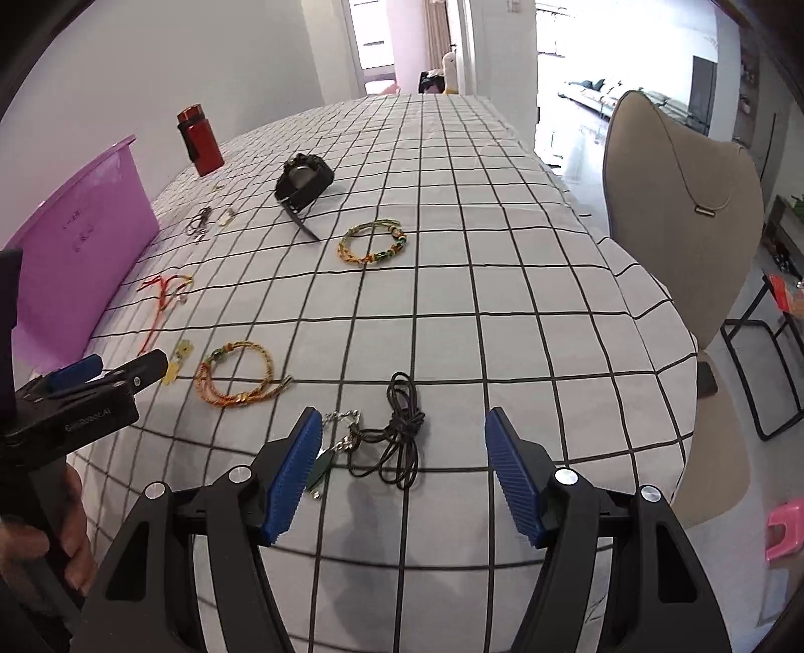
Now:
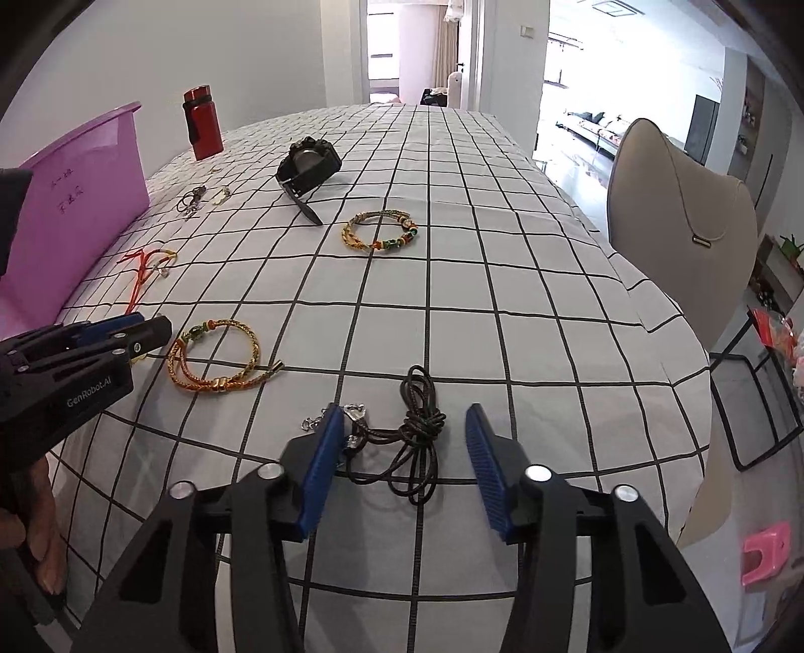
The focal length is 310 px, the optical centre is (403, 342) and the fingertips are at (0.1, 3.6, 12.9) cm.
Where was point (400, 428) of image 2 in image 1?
[385, 429]
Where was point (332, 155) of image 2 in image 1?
[324, 170]
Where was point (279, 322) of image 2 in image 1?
[287, 339]
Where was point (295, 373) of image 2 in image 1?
[303, 385]
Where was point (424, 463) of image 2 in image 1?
[409, 456]
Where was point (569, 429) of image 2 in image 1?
[543, 422]
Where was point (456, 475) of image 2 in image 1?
[436, 465]
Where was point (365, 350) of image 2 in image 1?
[361, 360]
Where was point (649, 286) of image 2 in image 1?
[638, 271]
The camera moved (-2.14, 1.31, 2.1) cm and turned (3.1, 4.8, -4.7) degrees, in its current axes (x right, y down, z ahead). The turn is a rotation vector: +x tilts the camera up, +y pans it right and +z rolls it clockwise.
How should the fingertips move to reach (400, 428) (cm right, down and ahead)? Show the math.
Same point in image 1: (385, 429)
Lens distortion: small
With the camera's turn undone = (385, 429) rotated by (-3.1, -4.8, 4.7) degrees = (350, 445)
Shift in x = 350 − 400 = -50 px
Pixels from centre = 350 − 403 = -53 px
Depth = (focal length × move right − pixels from centre × move ahead) ÷ shift = (310 × (-2.14) − (-53) × 2.1) ÷ (-50) = (-663.4 − (-111.3)) ÷ (-50) = -552.1 ÷ (-50) = 11.0 cm
Right of the camera = (x − centre x) × depth ÷ focal length = (400 − 403) × 11.0 ÷ 310 = -0.1 cm
Down from the camera = (y − centre y) × depth ÷ focal length = (428 − 342) × 11.0 ÷ 310 = 3.1 cm
From the fingertips = (right, down, depth) − fingertips = (-0.1, 3.1, 11.0) − (0.1, 3.6, 12.9) = (-0.2, -0.5, -1.9) cm
Between the fingers? yes
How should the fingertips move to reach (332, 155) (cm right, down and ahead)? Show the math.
Same point in image 1: (324, 170)
Lens distortion: too large to triangulate
Depth ≈ 26.0 cm
Right of the camera ≈ -7.0 cm
Down from the camera ≈ -18.5 cm
From the fingertips = (right, down, depth) − fingertips = (-7.0, -18.5, 26.0) − (0.1, 3.6, 12.9) = (-7.1, -22.1, 13.1) cm
Between the fingers? no
